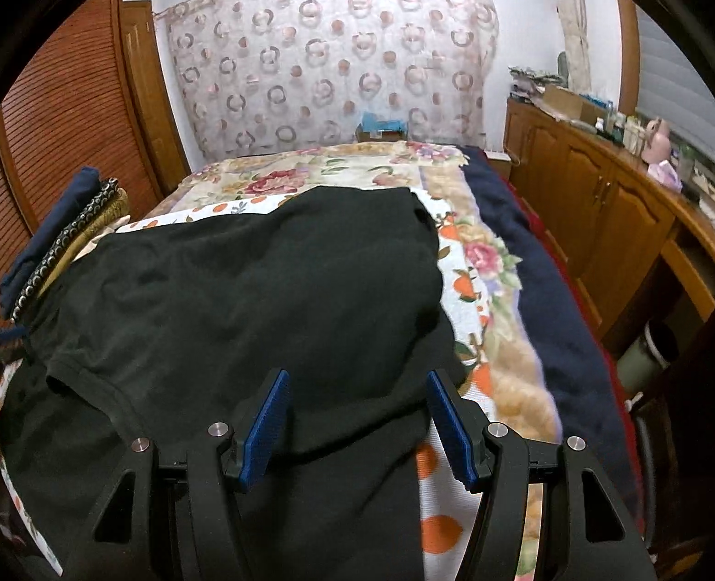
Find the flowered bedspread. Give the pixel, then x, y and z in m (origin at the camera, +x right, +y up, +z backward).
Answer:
(360, 168), at (0.011, 0.463, -1.032)

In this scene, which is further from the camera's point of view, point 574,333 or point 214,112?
point 214,112

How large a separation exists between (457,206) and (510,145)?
1268mm

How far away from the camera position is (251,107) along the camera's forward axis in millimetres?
1604

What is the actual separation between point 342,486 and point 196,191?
4.331 feet

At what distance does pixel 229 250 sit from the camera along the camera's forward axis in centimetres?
19.6

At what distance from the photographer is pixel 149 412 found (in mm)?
122

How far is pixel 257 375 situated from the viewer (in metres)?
0.13

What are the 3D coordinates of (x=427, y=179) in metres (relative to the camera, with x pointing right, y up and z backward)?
(0.243, 0.393, -0.940)

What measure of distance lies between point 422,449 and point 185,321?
160 mm

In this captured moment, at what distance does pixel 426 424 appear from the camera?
0.403ft

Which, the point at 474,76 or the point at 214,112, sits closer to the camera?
the point at 474,76

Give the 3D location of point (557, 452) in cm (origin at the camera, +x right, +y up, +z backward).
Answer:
(6.2, -4.9, -6.2)

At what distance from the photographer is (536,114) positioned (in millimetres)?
1131

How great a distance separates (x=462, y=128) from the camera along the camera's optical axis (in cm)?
158.9

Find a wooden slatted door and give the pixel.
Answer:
[61,118]

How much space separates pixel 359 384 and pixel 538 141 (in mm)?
1688

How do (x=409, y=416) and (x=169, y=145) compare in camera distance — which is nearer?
(x=409, y=416)

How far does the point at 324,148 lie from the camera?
1242 mm
